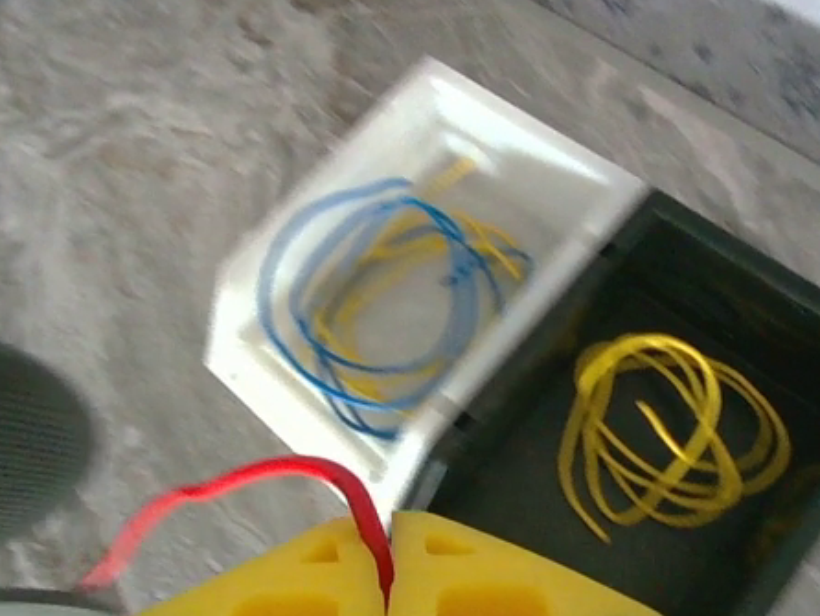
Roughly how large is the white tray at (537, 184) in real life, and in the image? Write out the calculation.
Actual size ≈ 18.6 cm
Edges: (272, 430), (526, 114)
Apparent size = √((526 − 272)² + (430 − 114)²) = 405 px
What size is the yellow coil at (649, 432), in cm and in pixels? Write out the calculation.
Actual size ≈ 9.4 cm
Edges: (560, 448), (775, 410)
Apparent size = √((775 − 560)² + (448 − 410)²) = 218 px
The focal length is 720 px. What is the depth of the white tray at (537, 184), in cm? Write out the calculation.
Distance = focal length × actual size ÷ apparent size = 720 × 18.6 ÷ 405 = 33.1 cm
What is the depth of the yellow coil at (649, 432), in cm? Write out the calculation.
Distance = focal length × actual size ÷ apparent size = 720 × 9.4 ÷ 218 = 31.0 cm
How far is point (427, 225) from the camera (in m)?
0.382
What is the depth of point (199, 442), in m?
0.375
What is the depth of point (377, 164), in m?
0.347
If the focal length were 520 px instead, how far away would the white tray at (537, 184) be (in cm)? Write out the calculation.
Distance = focal length × actual size ÷ apparent size = 520 × 18.6 ÷ 405 = 23.9 cm
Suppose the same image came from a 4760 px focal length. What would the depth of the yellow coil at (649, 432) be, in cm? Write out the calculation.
Distance = focal length × actual size ÷ apparent size = 4760 × 9.4 ÷ 218 = 205.2 cm
